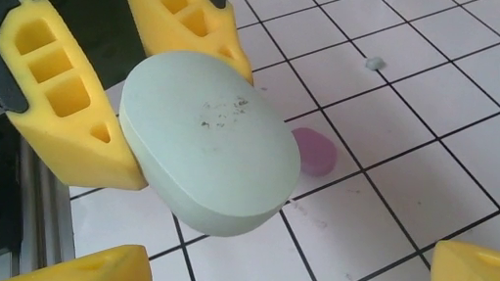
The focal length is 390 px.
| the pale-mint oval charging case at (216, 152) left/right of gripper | Left |
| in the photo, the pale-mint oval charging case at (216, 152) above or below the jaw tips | Above |
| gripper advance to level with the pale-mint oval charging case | 19 mm |
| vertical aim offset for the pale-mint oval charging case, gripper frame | Up 20 mm |
